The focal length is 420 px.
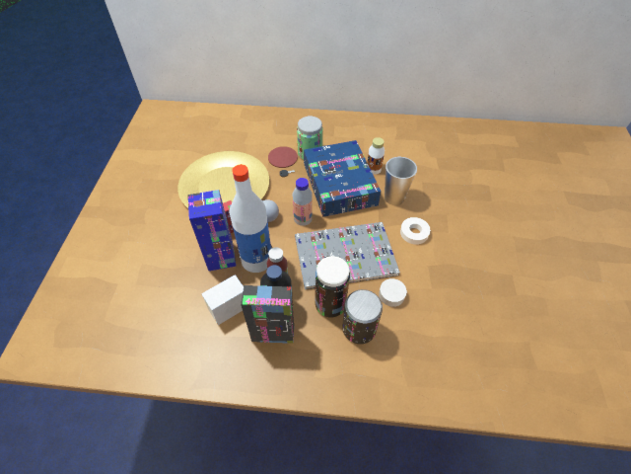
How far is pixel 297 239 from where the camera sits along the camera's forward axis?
1048 mm

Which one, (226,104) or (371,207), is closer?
(371,207)

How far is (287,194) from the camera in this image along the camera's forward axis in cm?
115.5

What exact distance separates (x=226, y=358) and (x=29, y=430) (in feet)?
4.079

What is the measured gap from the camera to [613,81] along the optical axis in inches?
48.27

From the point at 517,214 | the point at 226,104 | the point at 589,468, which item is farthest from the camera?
the point at 589,468

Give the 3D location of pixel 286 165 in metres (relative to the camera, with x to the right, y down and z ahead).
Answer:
(-0.084, -0.206, 1.216)

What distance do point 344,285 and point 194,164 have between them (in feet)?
2.045

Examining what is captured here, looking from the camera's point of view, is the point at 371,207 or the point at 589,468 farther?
the point at 589,468

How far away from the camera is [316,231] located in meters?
1.063

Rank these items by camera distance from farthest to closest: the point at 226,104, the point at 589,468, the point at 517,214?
the point at 589,468 > the point at 226,104 > the point at 517,214

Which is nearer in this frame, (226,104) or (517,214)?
(517,214)

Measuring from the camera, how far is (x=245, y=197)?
0.823 meters

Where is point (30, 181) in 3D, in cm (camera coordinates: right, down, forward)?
(-161.7, -31.6, 236.2)

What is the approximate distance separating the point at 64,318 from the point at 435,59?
117.3 centimetres

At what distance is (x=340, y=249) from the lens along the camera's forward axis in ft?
3.383

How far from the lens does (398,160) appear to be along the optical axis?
3.564 feet

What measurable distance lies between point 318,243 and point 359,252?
0.101 m

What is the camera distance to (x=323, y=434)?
5.208 feet

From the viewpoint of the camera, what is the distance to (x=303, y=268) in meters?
0.998

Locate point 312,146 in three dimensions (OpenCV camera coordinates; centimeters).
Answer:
(-1.0, -25.3, 118.3)

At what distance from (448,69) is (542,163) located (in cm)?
38.5

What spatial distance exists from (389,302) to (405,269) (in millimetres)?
112
